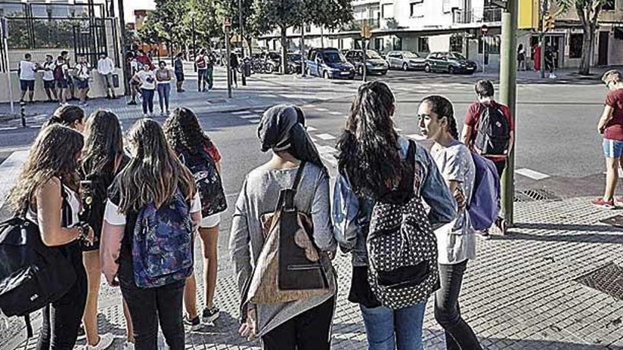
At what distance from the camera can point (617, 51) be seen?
44695 mm

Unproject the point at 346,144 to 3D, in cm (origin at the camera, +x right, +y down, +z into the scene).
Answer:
(17, -15, 290)

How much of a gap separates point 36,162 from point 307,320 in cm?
169

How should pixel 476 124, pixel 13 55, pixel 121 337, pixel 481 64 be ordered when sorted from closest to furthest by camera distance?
pixel 121 337 < pixel 476 124 < pixel 13 55 < pixel 481 64

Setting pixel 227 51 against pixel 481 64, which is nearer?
pixel 227 51

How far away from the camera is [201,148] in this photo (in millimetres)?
4320

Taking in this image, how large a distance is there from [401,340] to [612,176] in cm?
553

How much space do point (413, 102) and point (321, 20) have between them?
1817 cm

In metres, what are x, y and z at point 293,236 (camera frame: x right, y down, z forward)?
(-0.08, 0.29, 2.89)

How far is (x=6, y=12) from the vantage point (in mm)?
24883

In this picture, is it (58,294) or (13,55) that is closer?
(58,294)

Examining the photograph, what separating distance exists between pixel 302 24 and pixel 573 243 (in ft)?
108

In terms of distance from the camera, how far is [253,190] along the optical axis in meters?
2.94

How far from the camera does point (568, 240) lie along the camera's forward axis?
643 centimetres

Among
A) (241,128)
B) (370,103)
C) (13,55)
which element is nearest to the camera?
(370,103)

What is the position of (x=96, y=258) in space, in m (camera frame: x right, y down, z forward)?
(-1.37, 0.53, 3.93)

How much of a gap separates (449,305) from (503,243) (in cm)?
313

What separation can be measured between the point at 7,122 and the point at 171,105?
523cm

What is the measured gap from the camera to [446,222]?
3088 millimetres

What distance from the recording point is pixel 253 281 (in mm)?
2938

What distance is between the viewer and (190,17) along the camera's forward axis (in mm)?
52754

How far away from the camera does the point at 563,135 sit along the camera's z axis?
13.3 metres

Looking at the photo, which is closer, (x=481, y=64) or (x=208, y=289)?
(x=208, y=289)
